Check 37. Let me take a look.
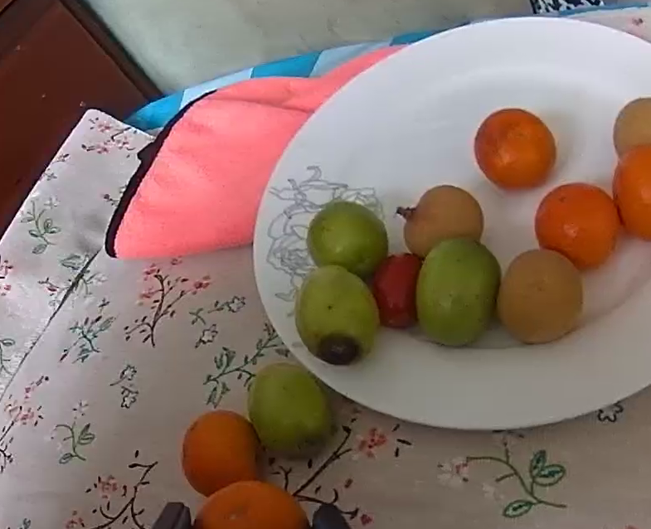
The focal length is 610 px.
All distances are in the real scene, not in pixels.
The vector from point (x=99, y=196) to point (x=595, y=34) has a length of 0.325 m.
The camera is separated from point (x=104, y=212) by 0.401 m.
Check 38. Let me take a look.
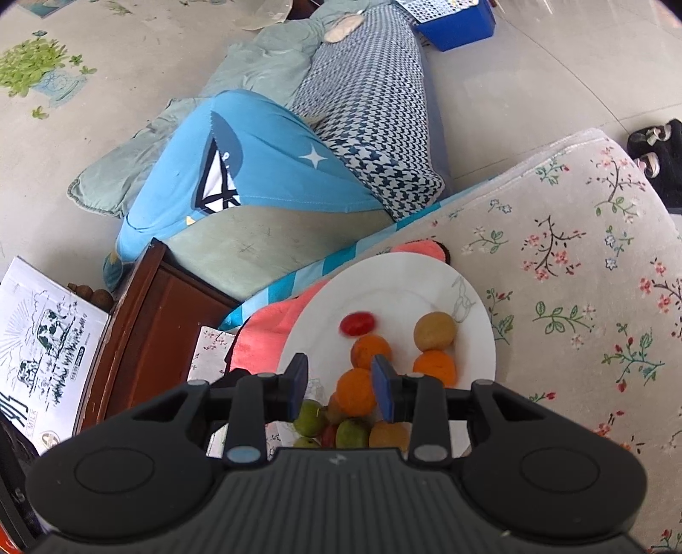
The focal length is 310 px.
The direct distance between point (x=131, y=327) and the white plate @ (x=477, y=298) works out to 0.427 m.
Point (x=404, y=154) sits 0.463 m from the camera.
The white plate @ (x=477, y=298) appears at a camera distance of 0.203 m.
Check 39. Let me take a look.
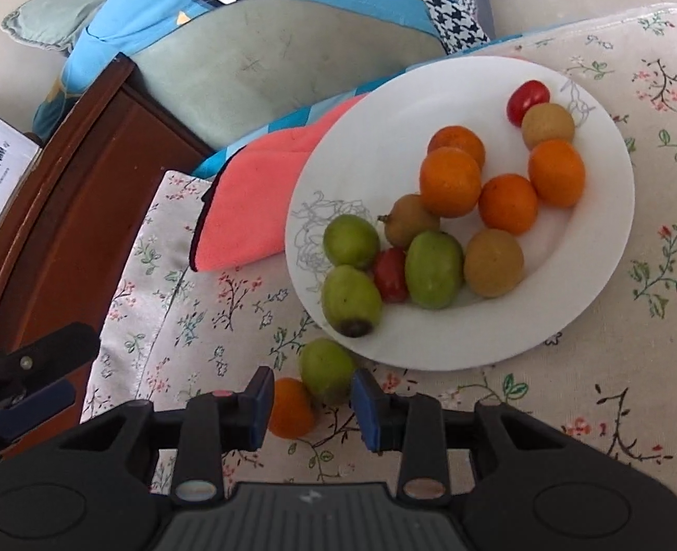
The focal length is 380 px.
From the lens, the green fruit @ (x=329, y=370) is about 0.176 m away.
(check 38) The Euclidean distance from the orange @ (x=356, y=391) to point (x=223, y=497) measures 0.173 m.
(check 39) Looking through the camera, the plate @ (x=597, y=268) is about 0.138 m away.
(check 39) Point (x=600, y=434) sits 0.117 m from the camera.
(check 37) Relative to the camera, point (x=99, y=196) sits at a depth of 0.408 m.
